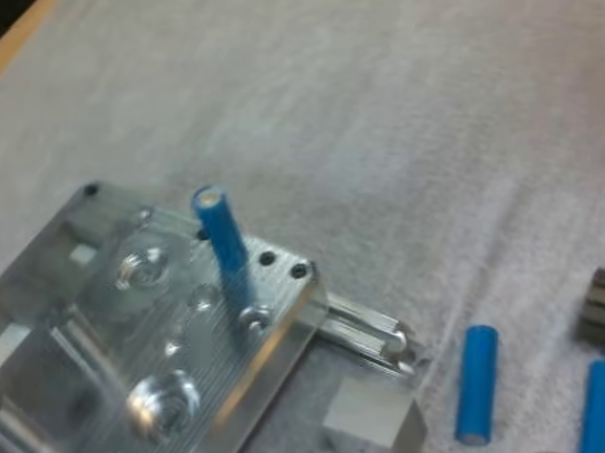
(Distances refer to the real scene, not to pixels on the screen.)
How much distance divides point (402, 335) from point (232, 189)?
186 mm

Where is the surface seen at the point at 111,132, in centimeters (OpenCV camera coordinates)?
(-15.2, -7.5, 64.3)

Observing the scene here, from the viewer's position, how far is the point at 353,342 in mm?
451

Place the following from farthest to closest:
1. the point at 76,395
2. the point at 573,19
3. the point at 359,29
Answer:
the point at 359,29 → the point at 573,19 → the point at 76,395

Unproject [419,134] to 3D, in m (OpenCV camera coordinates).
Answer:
(0.081, -0.063, 0.570)

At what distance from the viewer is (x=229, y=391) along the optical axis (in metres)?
0.407

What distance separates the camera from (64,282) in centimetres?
47.6

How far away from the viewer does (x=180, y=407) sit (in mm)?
408

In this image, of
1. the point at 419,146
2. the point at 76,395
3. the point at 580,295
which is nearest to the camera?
the point at 76,395

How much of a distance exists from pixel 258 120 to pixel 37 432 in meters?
0.297

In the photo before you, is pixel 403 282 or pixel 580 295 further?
pixel 403 282

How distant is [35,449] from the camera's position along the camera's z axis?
40.6cm

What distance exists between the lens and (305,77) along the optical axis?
63.3 cm

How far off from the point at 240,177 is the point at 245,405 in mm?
210

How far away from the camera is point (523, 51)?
60.1cm

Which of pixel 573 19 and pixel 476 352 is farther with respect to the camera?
pixel 573 19

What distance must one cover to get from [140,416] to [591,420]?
8.90 inches

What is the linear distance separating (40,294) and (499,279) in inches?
10.69

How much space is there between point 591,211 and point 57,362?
0.325 meters

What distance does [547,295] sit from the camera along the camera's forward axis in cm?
46.9

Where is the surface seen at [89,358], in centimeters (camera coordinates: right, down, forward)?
(-11.3, 7.0, 42.4)

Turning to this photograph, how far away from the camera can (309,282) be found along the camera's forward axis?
0.440 m

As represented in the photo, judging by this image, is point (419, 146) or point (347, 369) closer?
point (347, 369)
